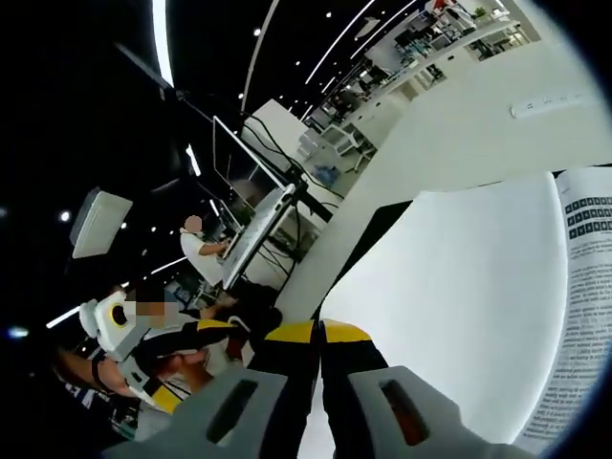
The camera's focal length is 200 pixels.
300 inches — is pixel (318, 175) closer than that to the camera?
yes
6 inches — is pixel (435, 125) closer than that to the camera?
no
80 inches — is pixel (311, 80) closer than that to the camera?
no
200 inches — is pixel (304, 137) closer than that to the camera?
yes
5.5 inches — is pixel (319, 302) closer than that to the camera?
no
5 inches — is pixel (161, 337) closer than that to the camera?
no
